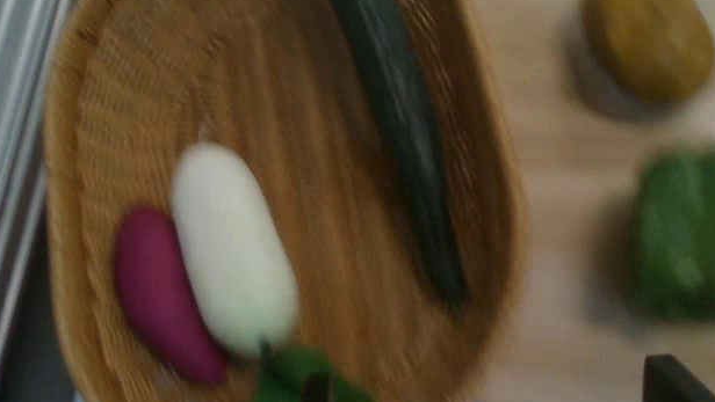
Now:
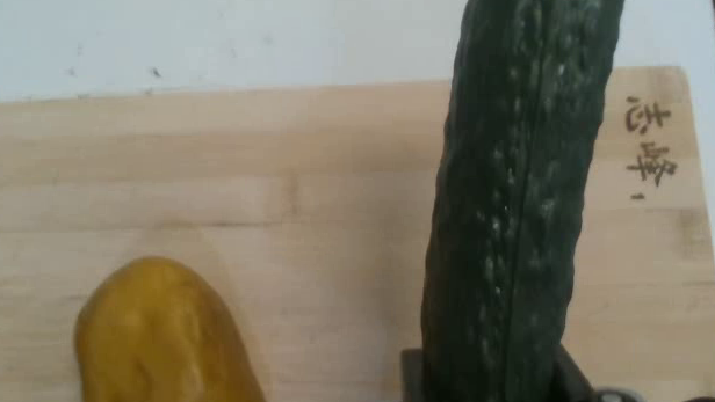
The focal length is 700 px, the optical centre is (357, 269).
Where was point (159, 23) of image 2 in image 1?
out of view
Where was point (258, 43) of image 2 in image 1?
out of view
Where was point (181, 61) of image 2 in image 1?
out of view
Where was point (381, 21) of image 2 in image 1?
out of view
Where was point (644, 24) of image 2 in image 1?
out of view
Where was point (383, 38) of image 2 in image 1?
out of view
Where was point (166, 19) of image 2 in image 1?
out of view
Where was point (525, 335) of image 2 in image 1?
out of view
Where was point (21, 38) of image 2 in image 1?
out of view
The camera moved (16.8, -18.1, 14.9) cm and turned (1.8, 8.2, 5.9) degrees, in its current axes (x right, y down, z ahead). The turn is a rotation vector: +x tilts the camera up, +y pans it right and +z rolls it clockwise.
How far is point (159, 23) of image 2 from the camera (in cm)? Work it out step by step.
In image 1: out of view, so can't triangulate
Depth ~ 36.0 cm
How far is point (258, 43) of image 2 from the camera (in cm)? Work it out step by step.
In image 1: out of view, so can't triangulate
Depth ~ 35.1 cm
